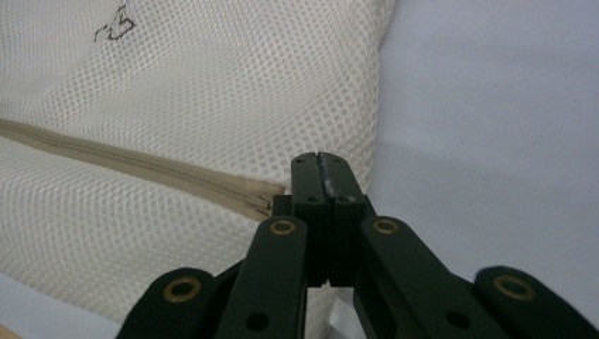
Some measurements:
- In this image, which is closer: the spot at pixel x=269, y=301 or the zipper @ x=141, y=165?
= spot at pixel x=269, y=301
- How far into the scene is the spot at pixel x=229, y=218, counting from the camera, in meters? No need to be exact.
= 0.12
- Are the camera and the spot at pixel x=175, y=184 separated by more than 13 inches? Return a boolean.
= false
